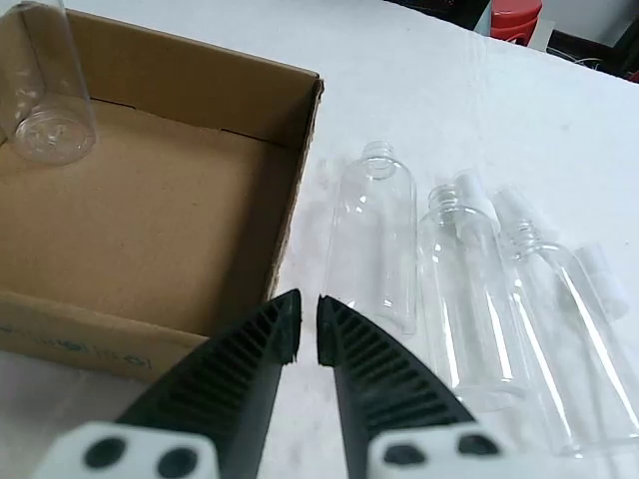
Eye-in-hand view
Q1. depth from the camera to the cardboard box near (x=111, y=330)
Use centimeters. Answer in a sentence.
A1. In camera coordinates, the cardboard box near (x=111, y=330) has a depth of 13.9 centimeters.

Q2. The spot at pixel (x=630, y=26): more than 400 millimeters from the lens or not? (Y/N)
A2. Y

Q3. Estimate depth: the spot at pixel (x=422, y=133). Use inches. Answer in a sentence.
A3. The spot at pixel (x=422, y=133) is at a depth of 11.9 inches.

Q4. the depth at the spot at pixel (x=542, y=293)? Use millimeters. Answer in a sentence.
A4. From the viewpoint of this photo, the spot at pixel (x=542, y=293) is 241 millimeters away.

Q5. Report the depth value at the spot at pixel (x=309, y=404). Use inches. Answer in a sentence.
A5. Measured from the camera, the spot at pixel (x=309, y=404) is 7.4 inches away.

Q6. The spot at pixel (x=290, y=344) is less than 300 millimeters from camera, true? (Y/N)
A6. Y

